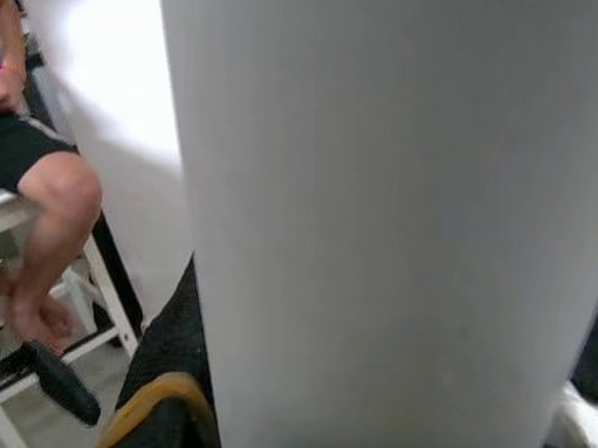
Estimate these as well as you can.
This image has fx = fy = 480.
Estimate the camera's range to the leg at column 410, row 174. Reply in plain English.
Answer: Looks like 0.043 m.
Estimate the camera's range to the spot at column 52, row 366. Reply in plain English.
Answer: Looks like 0.319 m.
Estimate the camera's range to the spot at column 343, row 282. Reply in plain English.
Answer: Looks like 0.049 m.
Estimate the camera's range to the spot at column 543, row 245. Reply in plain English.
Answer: Looks like 0.047 m.
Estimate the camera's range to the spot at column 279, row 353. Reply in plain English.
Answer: Looks like 0.056 m.
